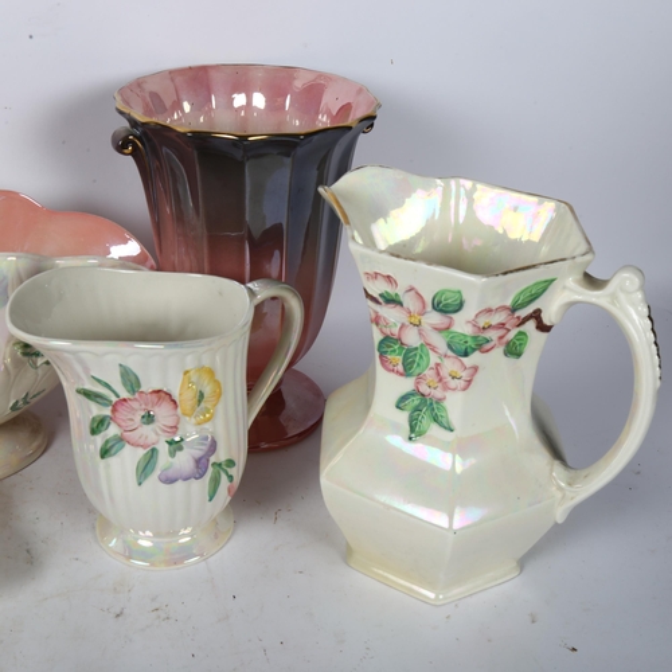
The camera sees the pink vase at column 250, row 194 at a depth of 74.8 cm.
The estimate for the length of the pink vase at column 250, row 194 is 22.1 cm.
In real life, the vase gold rim is about 14.8 cm long.
The cream lustre jug at column 465, row 381 lies at roughly 66.8 cm from the camera.
The physical width of the cream lustre jug at column 465, row 381 comes out to 16.2 cm.
